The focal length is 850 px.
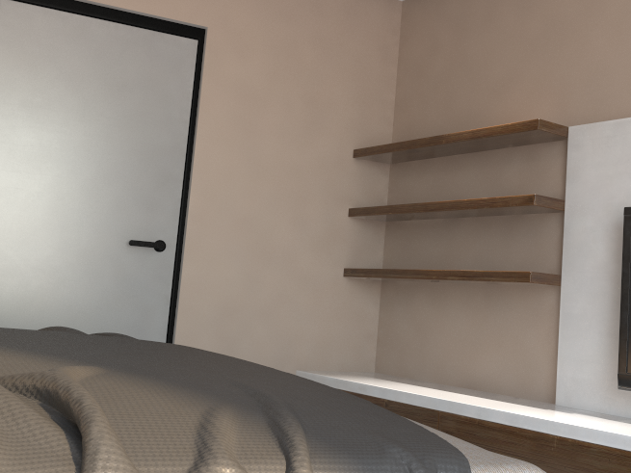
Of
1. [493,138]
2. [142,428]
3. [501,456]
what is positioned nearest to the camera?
[142,428]

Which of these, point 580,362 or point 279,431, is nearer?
point 279,431

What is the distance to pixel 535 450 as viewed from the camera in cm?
307

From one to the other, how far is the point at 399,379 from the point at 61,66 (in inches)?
88.3

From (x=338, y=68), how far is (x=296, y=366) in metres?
1.62

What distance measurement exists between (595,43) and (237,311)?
2.18 metres

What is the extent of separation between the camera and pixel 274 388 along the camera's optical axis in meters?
1.30

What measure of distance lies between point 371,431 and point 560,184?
2.81 meters

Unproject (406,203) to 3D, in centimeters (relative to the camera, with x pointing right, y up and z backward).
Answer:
(49, 18, -459)

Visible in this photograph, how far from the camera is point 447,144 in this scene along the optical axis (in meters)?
4.01

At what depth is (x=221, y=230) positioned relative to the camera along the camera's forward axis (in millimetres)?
4362

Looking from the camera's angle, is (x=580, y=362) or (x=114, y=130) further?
(x=114, y=130)

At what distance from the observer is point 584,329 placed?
3431mm

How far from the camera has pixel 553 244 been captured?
12.0 feet

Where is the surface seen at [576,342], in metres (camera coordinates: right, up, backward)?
(1.09, -0.44, -3.46)

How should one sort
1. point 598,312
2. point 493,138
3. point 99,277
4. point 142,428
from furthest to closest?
1. point 99,277
2. point 493,138
3. point 598,312
4. point 142,428

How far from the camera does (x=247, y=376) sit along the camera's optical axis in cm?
143

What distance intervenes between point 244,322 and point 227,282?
219 mm

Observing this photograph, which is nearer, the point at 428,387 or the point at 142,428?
the point at 142,428

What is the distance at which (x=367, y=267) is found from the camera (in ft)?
15.3

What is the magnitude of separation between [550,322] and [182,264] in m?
1.81

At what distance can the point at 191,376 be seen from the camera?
133 cm

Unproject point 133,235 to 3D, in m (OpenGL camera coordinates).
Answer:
(-0.87, 0.01, -4.25)
